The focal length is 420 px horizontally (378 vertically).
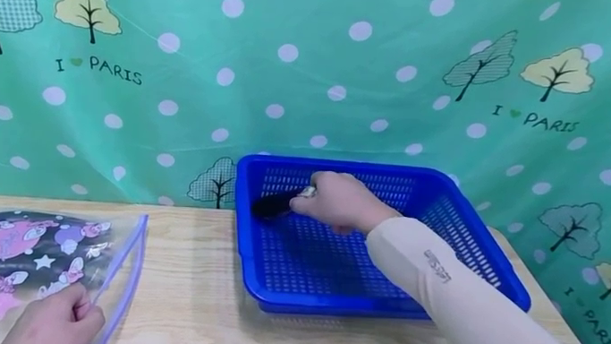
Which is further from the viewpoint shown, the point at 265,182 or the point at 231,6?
the point at 265,182

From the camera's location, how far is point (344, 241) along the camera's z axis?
69.1 cm

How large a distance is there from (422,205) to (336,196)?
27.5 centimetres

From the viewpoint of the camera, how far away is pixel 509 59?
61.2 centimetres

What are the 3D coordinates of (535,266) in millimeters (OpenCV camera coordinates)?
(410, 187, 877)

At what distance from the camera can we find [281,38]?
507 millimetres

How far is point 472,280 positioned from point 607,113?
15.36 inches

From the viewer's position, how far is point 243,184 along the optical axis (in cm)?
59.7

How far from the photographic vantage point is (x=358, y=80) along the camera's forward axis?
0.570 m

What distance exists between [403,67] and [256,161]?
0.831ft

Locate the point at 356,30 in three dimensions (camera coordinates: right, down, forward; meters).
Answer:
(0.060, -0.187, 0.503)

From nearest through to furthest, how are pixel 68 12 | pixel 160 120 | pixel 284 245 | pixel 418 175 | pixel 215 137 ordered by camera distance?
pixel 68 12 → pixel 160 120 → pixel 215 137 → pixel 284 245 → pixel 418 175

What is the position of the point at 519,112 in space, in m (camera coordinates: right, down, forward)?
(0.296, -0.095, 0.652)

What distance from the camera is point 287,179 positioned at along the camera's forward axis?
2.297ft

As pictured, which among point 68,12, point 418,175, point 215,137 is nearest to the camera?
point 68,12

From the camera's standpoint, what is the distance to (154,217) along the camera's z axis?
634 millimetres

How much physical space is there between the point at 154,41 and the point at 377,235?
341 millimetres

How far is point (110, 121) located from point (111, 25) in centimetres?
15.8

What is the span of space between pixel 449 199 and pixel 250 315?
36.0 cm

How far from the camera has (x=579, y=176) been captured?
29.53 inches

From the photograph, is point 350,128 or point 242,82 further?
point 350,128

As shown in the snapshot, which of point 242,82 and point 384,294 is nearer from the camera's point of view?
point 242,82

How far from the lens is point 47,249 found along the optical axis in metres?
0.483
